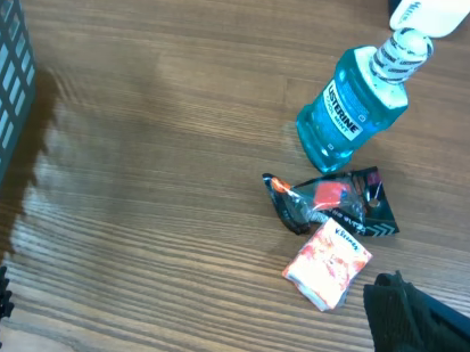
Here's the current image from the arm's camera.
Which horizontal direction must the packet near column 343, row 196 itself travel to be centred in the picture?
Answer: Left
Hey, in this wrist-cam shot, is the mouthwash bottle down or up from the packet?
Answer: Up
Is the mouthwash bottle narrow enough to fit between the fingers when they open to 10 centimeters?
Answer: Yes
